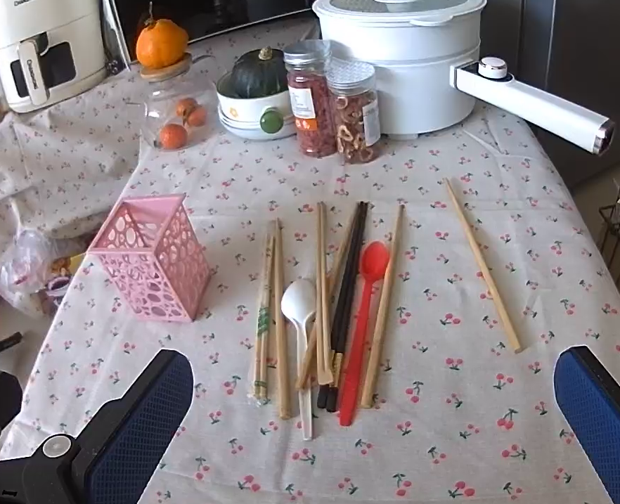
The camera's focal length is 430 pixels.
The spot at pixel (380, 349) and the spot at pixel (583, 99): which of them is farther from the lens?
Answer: The spot at pixel (583, 99)
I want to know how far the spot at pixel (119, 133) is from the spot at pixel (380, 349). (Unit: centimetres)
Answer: 65.6 cm
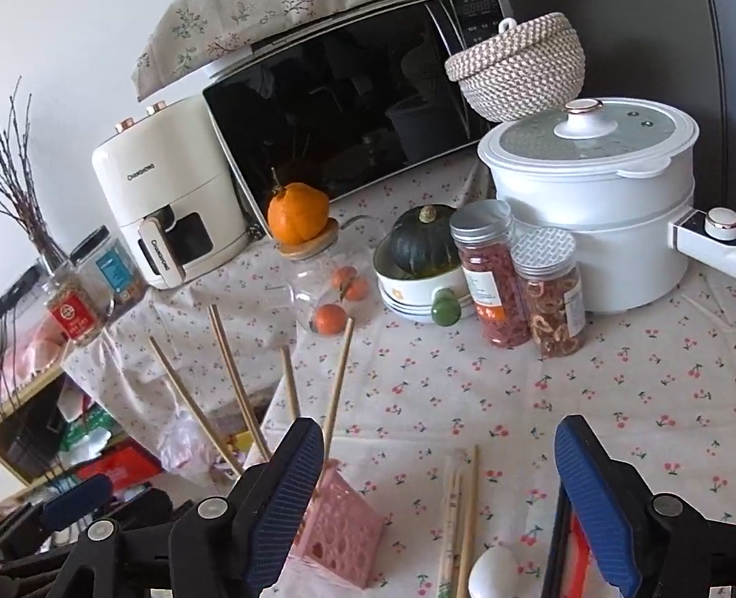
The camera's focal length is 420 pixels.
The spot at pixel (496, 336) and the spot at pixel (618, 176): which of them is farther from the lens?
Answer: The spot at pixel (496, 336)
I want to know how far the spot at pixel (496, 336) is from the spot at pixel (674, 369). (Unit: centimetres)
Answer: 18.5 cm
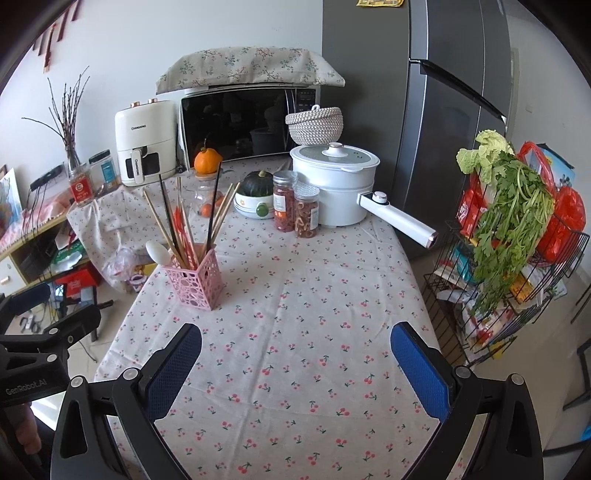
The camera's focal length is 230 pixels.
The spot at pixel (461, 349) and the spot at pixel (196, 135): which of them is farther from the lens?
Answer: The spot at pixel (196, 135)
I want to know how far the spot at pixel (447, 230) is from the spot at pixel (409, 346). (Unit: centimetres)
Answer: 108.6 cm
